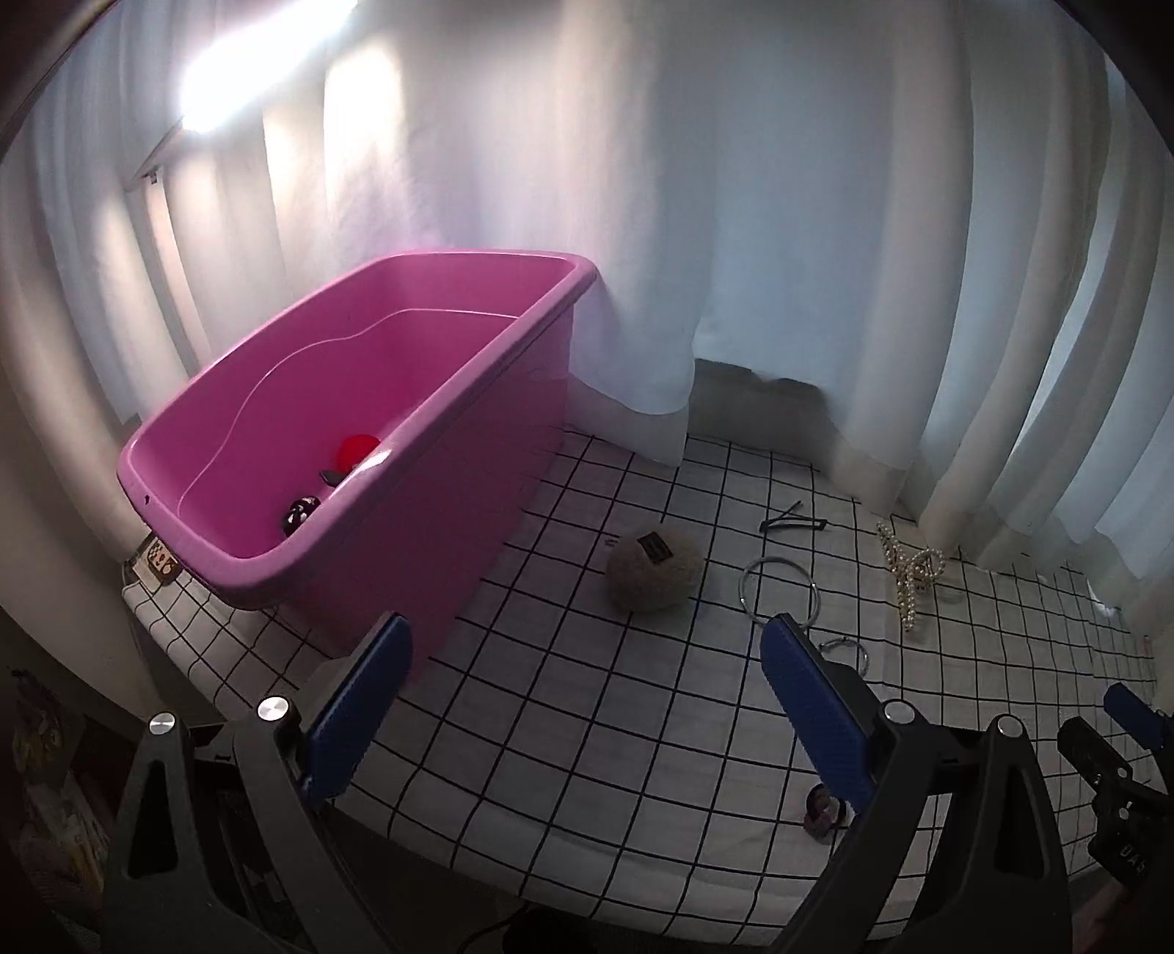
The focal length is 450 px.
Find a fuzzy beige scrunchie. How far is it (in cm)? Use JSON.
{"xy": [652, 572], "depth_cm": 31.2}
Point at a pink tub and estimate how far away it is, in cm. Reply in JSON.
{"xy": [440, 470], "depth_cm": 23.1}
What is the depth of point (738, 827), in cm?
21.6
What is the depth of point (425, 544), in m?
0.242
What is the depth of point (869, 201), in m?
0.244
